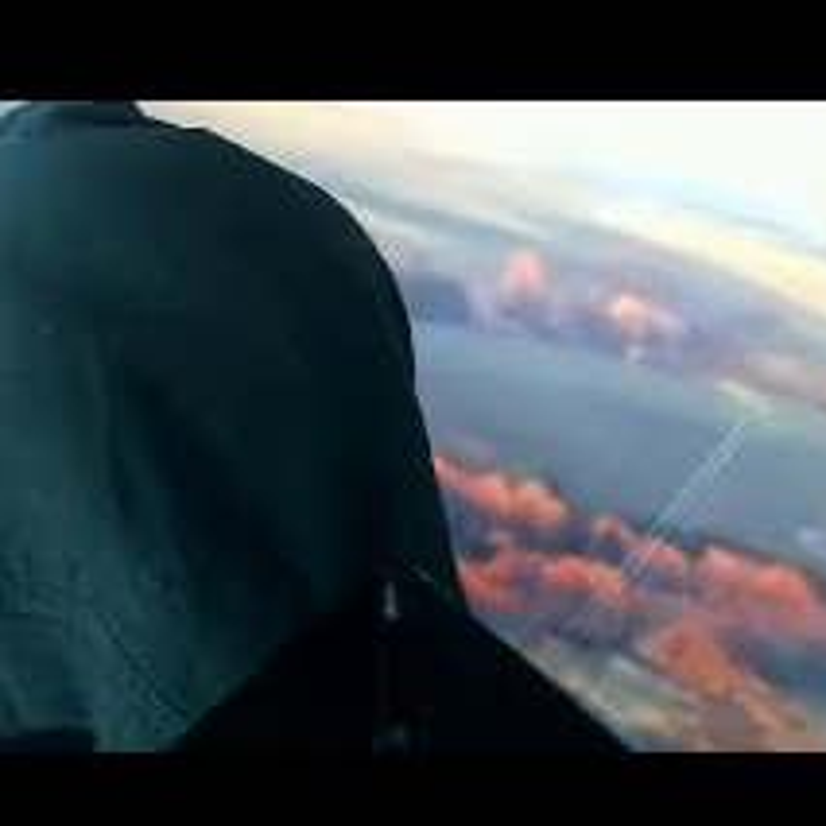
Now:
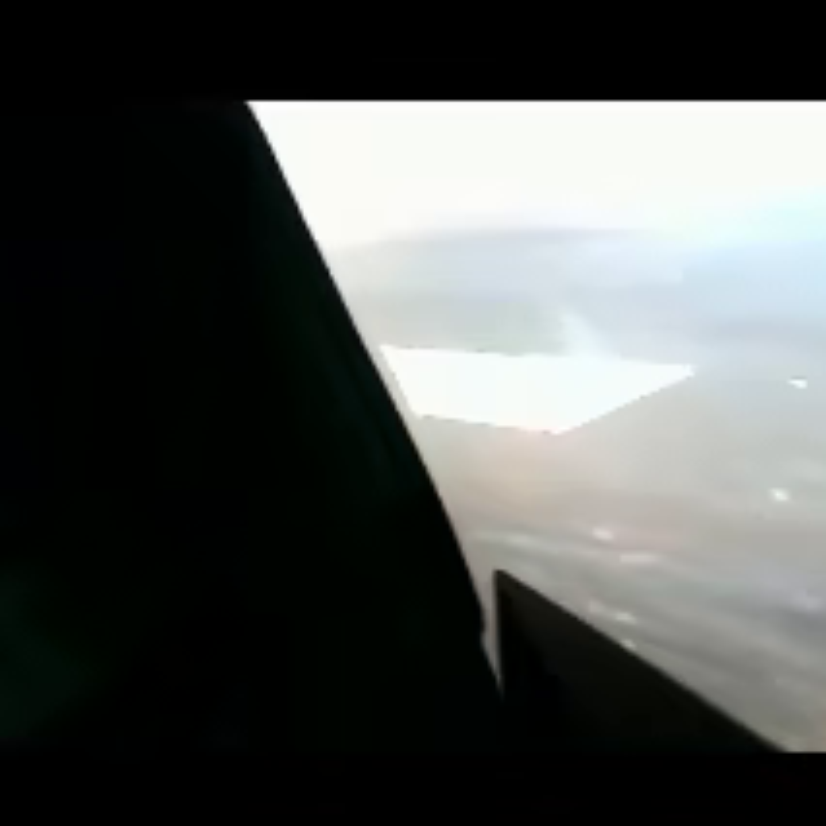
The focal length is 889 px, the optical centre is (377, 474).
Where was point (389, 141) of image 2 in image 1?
out of view
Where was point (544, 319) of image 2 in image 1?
out of view
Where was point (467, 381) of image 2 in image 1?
out of view
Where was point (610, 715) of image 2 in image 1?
on the gripper
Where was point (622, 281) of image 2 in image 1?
out of view
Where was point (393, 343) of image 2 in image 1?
out of view
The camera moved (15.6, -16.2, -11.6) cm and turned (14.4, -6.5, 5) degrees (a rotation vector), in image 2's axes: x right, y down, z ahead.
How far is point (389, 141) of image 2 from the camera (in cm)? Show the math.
In image 1: out of view, so can't triangulate
Depth by eye ≈ 16.4 cm
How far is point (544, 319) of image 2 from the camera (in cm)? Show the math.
In image 1: out of view, so can't triangulate
Depth by eye ≈ 15.6 cm
